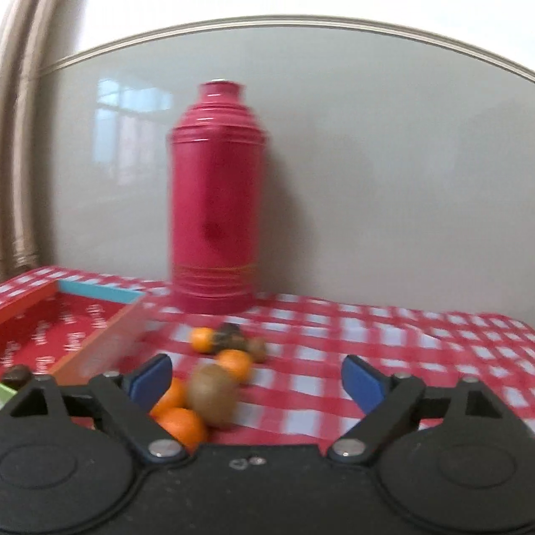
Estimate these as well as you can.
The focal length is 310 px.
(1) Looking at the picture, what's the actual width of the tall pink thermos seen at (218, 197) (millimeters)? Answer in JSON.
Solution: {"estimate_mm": 138}
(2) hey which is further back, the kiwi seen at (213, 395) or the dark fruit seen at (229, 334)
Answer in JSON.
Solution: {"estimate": "dark fruit"}
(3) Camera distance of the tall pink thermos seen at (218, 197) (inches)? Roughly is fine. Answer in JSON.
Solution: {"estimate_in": 16}
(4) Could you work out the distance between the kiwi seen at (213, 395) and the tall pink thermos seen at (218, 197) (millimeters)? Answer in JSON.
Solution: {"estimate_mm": 260}
